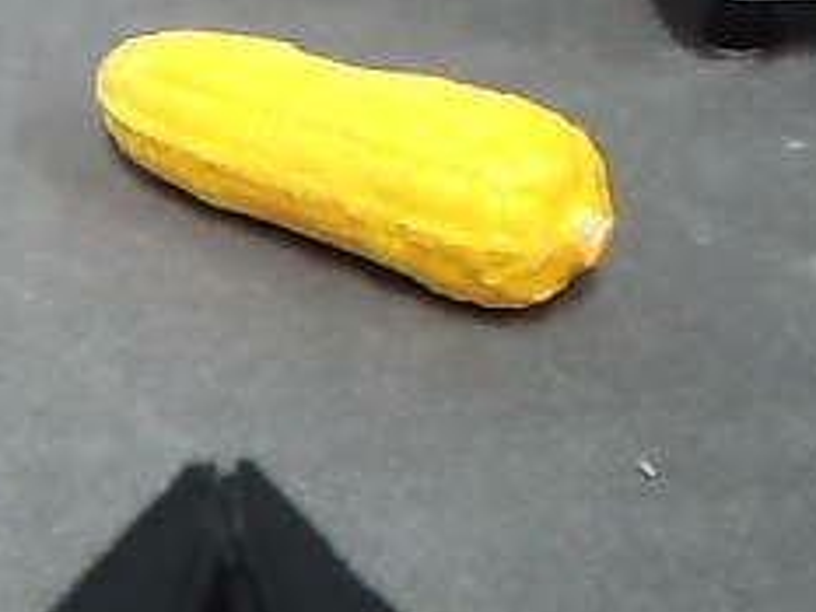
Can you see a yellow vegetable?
yes
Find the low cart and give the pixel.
I can't see the low cart here.
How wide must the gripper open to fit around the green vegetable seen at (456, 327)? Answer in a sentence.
I can't see the green vegetable here.
